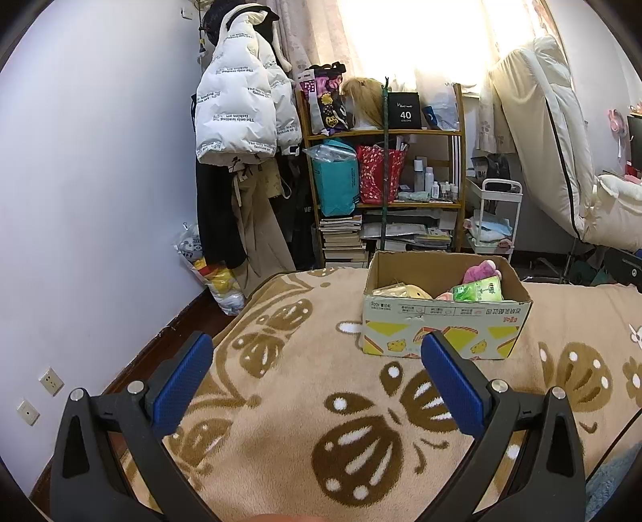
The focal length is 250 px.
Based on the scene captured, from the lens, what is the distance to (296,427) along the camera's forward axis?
0.260 meters

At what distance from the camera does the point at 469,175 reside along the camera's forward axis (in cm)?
99.2

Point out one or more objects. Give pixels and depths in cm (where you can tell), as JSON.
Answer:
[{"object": "tan patterned blanket", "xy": [305, 386], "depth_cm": 31.8}, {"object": "open cardboard box", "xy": [443, 326]}, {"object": "purple plush", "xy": [482, 270], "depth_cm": 33.5}, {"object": "white puffer jacket", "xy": [241, 117], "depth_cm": 66.6}]

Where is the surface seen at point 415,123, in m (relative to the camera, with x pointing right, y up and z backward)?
(0.407, 0.571, -0.851)

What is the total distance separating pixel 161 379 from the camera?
67 mm

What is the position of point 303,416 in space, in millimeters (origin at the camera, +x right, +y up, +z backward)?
(-18, -200, -275)

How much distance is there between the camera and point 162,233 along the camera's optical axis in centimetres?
96.1

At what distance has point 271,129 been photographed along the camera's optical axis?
28.93 inches

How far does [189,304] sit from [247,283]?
0.350 m

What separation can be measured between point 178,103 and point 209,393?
4.129ft

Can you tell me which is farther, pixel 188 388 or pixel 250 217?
pixel 250 217

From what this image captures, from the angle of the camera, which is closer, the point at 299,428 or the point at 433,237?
the point at 299,428

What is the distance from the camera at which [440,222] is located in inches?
42.31

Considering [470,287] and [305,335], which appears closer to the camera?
[470,287]

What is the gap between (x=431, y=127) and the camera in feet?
2.880

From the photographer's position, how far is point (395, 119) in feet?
2.819

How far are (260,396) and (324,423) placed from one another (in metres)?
0.104

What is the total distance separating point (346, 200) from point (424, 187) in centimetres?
39.1
